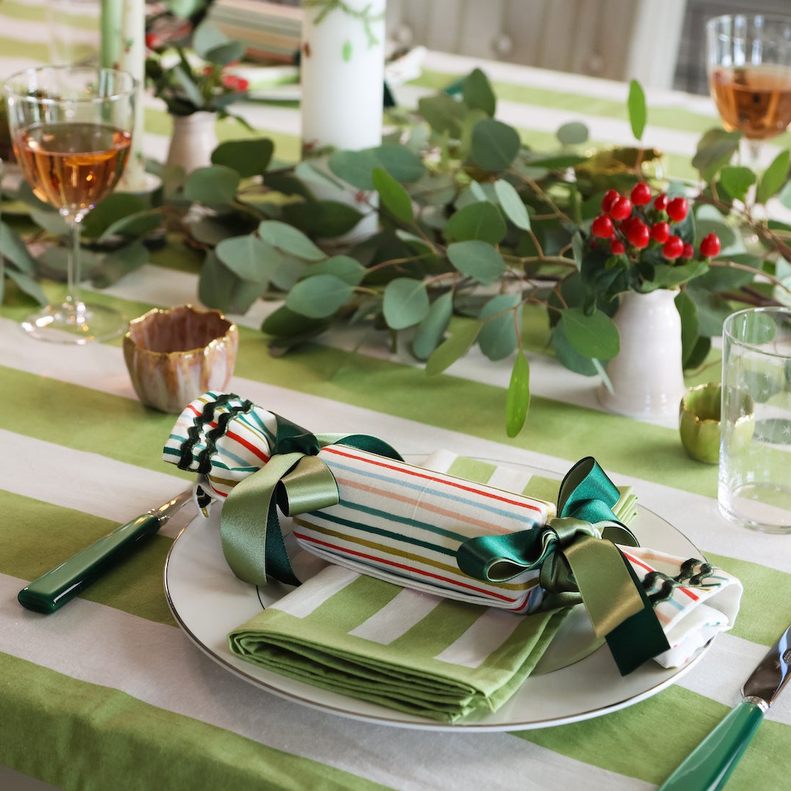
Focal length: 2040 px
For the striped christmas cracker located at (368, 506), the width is 5.7 cm.
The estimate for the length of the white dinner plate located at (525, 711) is 25.1 cm.
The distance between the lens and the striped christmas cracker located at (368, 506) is 102.2 cm.
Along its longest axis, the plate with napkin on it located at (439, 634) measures 26.1 cm.
